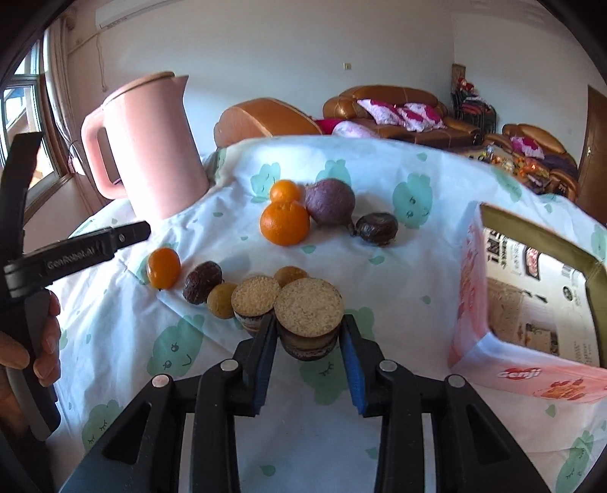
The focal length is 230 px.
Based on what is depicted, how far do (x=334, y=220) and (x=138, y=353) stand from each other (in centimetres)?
20.7

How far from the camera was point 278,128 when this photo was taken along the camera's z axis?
3.218 ft

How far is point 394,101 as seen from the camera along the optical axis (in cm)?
211.7

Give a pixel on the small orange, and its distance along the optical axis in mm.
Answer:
[164, 267], 179 mm

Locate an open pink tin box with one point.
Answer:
[539,237]

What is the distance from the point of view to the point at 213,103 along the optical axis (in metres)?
1.66

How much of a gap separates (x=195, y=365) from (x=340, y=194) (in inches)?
7.13

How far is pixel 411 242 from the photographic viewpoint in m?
0.20

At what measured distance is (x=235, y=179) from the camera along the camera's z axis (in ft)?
1.05

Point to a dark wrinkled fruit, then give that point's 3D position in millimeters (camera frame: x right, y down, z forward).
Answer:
[378, 228], at (62, -28, 192)

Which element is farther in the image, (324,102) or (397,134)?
(324,102)

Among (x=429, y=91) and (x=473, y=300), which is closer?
(x=473, y=300)

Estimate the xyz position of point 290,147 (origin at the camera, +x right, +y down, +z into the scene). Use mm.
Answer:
(-20, -149, 279)

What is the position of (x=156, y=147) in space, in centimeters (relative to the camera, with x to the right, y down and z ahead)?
(-20.1, -15.4, 24.0)

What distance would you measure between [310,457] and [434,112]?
10.979ft

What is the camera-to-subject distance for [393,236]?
0.20 metres

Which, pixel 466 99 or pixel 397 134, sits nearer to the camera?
pixel 397 134

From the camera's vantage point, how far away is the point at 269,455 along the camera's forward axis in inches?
3.61

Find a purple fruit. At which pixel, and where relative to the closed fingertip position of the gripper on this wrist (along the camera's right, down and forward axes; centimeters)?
[330, 203], offset (2.1, -8.8, 7.3)

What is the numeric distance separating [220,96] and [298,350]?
232.4 centimetres

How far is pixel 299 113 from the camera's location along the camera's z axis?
1031 mm
